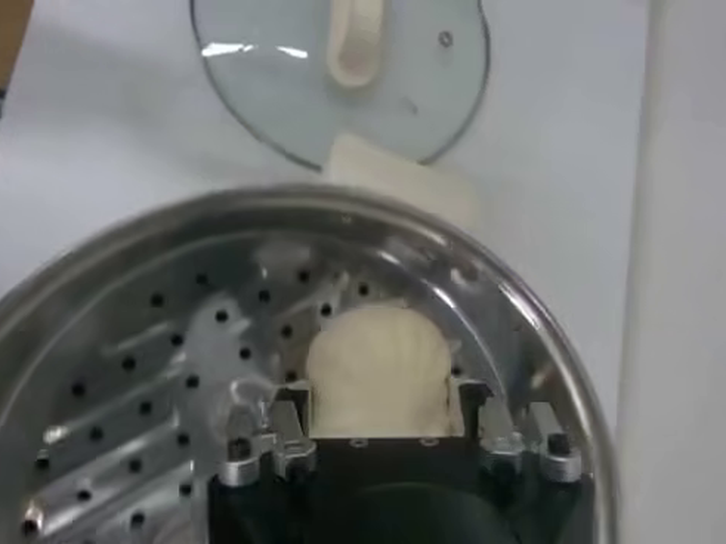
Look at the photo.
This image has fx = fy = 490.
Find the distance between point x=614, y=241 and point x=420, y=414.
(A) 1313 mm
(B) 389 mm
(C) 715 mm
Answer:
(B) 389 mm
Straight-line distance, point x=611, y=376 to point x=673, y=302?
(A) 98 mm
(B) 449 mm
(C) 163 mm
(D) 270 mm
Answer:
(A) 98 mm
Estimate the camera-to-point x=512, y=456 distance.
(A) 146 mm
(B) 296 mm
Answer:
(A) 146 mm
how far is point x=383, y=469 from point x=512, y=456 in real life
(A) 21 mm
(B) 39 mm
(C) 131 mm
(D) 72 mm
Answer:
(B) 39 mm
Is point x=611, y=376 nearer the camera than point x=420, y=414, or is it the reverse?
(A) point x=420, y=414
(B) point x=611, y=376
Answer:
(A) point x=420, y=414
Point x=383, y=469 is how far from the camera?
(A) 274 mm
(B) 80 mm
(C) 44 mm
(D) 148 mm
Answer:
(D) 148 mm
